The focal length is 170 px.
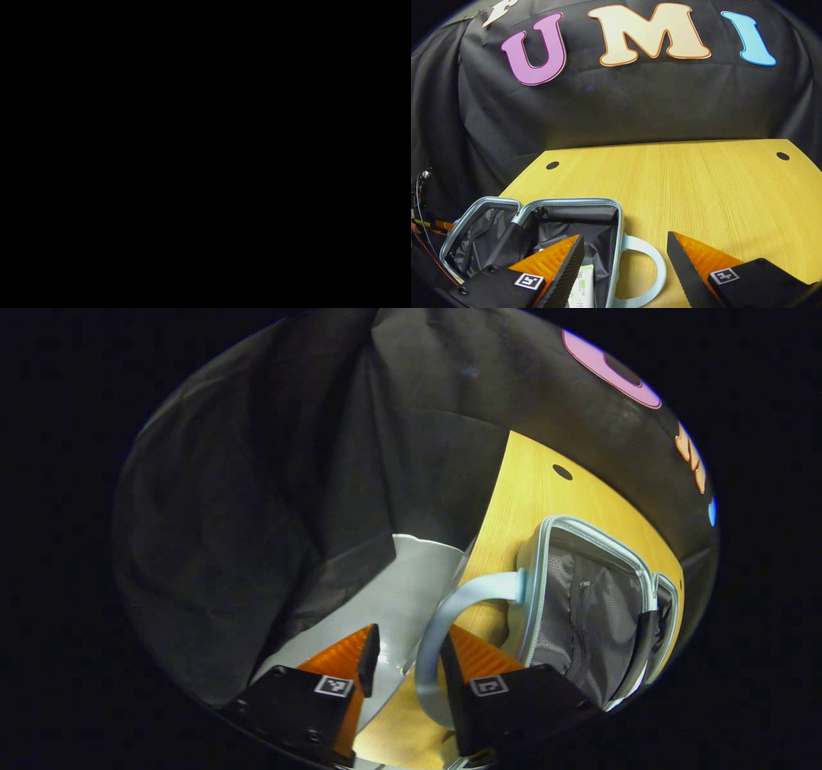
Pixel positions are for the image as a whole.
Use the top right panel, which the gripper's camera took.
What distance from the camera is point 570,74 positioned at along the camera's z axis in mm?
487

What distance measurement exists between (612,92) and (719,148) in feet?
1.392

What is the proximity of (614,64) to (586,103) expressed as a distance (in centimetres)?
17.6

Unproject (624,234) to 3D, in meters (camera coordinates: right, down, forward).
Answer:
(0.013, 0.152, 0.247)

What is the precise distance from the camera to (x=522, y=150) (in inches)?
26.29

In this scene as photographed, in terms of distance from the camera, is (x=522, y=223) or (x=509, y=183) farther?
(x=509, y=183)

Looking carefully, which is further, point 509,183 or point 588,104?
point 509,183

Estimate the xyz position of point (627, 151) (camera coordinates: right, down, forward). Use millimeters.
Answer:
(40, -13, 590)

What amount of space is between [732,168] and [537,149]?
737mm

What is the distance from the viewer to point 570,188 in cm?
47.3

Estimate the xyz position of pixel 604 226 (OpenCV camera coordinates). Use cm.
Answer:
(-2.4, 16.0, 29.4)

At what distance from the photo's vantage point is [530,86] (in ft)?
1.672

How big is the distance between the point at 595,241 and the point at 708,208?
9.84 inches

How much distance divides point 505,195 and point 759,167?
2.881 feet

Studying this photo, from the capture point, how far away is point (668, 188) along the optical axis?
39.1 centimetres

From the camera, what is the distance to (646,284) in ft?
0.612

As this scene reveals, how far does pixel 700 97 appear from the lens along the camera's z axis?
1.577ft

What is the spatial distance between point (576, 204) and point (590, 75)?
0.440 metres

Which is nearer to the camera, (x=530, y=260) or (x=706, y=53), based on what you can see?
(x=530, y=260)

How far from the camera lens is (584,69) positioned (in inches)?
18.71

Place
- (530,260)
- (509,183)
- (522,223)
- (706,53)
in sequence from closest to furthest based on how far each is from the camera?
(530,260) → (522,223) → (706,53) → (509,183)

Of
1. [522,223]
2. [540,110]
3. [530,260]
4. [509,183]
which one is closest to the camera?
[530,260]

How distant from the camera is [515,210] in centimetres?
34.5
